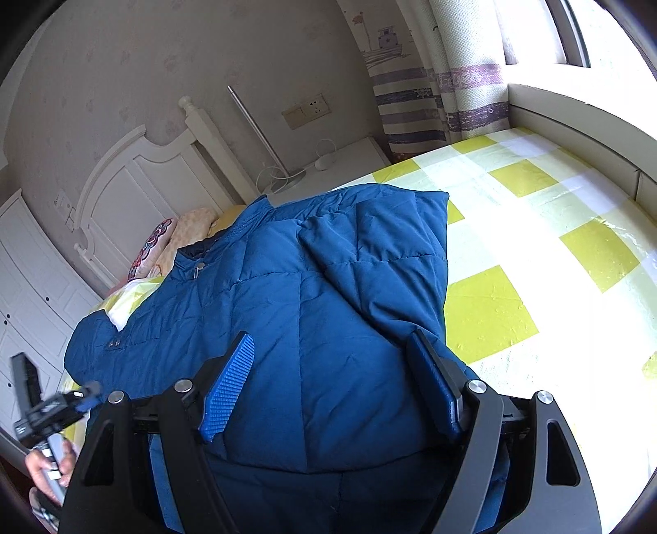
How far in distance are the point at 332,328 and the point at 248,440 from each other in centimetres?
8.2

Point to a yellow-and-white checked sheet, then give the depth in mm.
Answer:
[534, 229], 145 mm

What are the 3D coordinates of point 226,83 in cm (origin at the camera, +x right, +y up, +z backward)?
(-41.8, 76.7, -75.0)

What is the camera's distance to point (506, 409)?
6.1 cm

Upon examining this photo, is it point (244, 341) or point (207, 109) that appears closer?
point (244, 341)

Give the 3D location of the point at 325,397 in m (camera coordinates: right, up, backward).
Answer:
(-0.002, -0.062, -0.115)

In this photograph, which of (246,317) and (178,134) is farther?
(178,134)

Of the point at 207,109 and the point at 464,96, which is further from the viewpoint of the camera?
the point at 207,109

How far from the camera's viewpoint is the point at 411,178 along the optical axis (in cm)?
26.5

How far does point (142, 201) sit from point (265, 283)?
1358mm

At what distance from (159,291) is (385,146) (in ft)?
2.912

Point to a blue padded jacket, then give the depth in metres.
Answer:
(296, 287), 0.175 metres

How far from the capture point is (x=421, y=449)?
0.080 m

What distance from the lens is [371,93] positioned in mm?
810

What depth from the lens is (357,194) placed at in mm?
239

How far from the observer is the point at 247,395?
12.8 cm

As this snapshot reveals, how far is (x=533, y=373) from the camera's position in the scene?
0.092 m

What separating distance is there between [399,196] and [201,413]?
195mm

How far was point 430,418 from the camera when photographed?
0.087m
